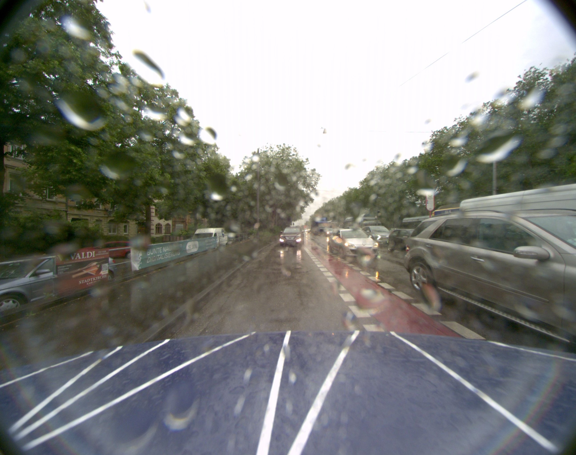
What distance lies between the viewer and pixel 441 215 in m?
16.2

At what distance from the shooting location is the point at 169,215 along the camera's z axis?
29076 mm

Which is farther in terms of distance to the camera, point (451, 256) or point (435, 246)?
point (435, 246)

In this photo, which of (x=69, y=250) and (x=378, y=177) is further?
(x=378, y=177)

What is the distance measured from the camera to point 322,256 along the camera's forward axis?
11.5m

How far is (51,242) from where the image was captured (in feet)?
53.2

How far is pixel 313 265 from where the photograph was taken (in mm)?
8889

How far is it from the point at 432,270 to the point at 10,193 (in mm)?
16331

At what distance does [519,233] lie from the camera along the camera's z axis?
2.71 meters

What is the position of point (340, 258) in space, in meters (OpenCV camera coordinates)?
(2.52, 1.41, 10.03)

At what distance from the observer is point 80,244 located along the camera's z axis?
1881cm

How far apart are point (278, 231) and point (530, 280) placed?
151 ft

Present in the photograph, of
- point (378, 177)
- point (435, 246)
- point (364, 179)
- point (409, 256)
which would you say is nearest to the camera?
point (435, 246)

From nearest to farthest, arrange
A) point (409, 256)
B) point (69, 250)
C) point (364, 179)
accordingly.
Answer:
1. point (409, 256)
2. point (69, 250)
3. point (364, 179)

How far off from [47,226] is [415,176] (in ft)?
181

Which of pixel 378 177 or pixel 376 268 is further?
pixel 378 177

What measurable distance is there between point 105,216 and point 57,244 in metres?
15.4

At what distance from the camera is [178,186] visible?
19739mm

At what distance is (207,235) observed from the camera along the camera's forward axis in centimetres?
1942

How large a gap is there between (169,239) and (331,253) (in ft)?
121

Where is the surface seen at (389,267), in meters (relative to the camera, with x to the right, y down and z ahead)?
(4.07, 1.51, 8.18)

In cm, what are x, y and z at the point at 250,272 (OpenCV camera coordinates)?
(-147, 164, 770)

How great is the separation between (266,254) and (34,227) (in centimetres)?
1794
